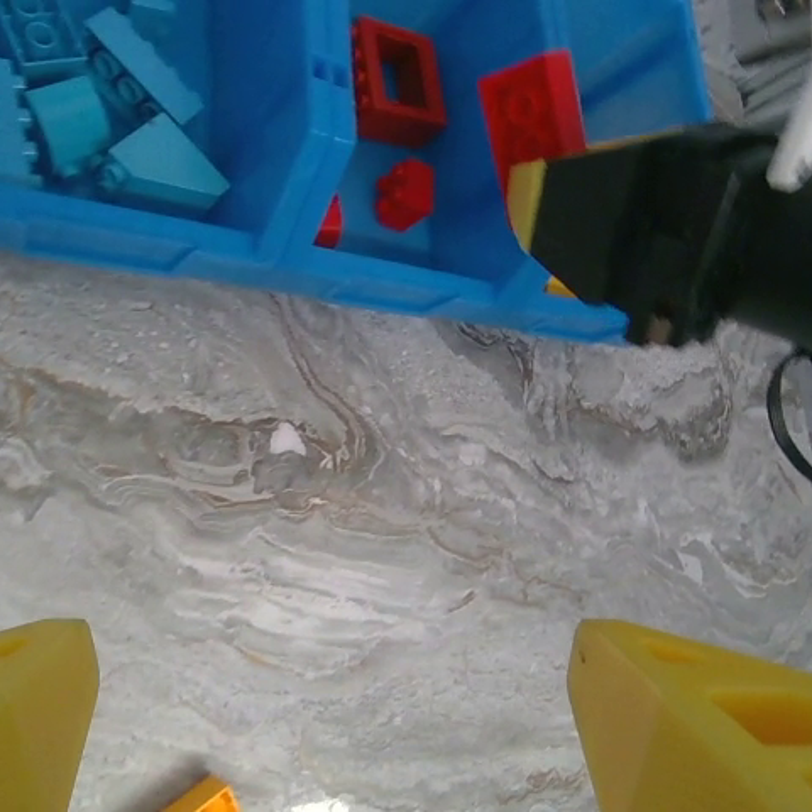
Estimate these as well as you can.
Suppose the robot wants the light blue brick at (158, 164) to leave its view as fast as possible. Should it rotate the camera left or right? right
The light blue brick at (158, 164) is not as close as the red lego at (406, 190) to which side edge of the photo, right or left? right
If the next step is backing off from the red lego at (406, 190), which way, left or right in the camera image, should the gripper head? left
